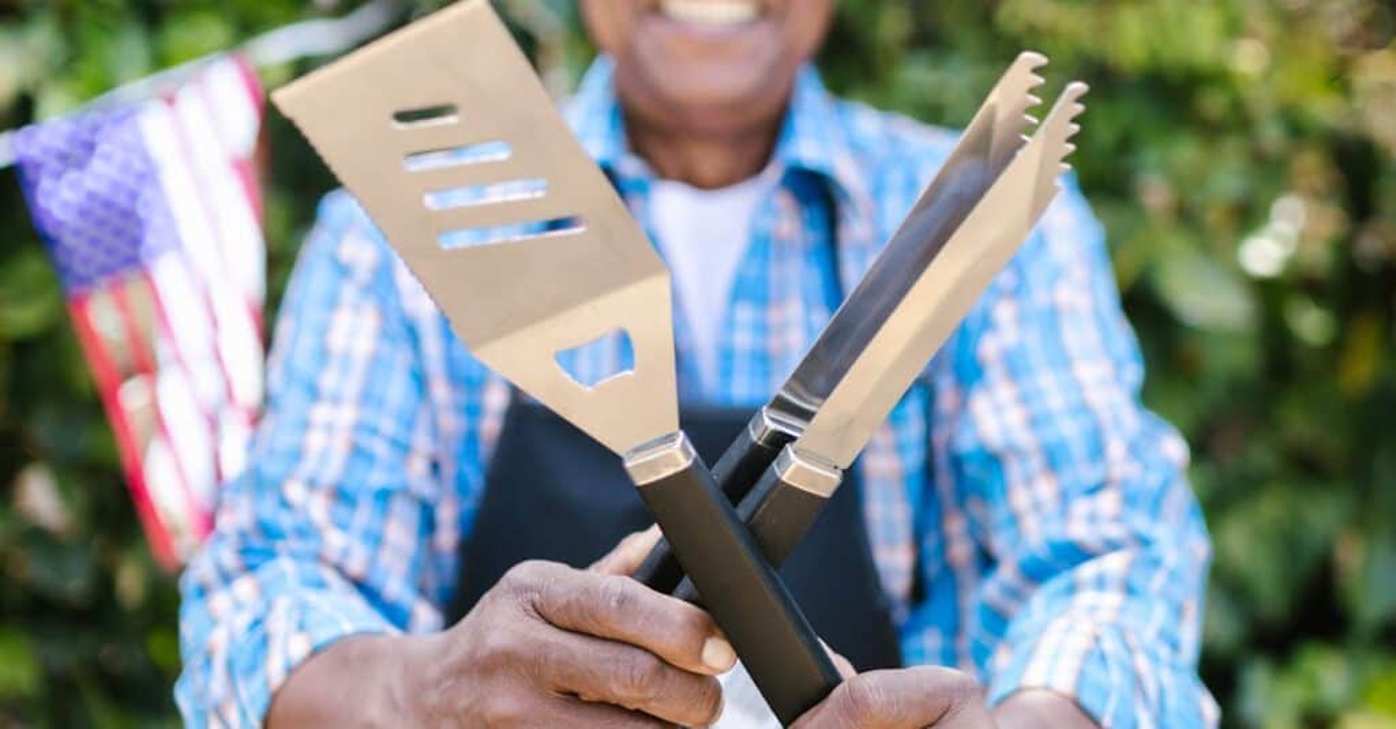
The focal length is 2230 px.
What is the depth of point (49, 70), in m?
2.017
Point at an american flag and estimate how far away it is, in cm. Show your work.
Position in the image: (161, 282)
Edge pixels: (149, 102), (186, 555)
Size in the image = √((186 − 149)² + (555 − 102)²) = 455 px
Real size ≈ 38.8 cm
Depth = focal length × real size ÷ size in the image = 2230 × 38.8 ÷ 455 = 190.2 cm
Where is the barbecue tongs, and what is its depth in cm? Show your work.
Position in the image: (890, 320)
Edge pixels: (686, 597), (1070, 86)
Size in the image = √((1070 − 686)² + (597 − 86)²) = 639 px
Real size ≈ 30.5 cm
Depth = focal length × real size ÷ size in the image = 2230 × 30.5 ÷ 639 = 106.4 cm
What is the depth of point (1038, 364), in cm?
149.6
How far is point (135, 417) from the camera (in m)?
1.916
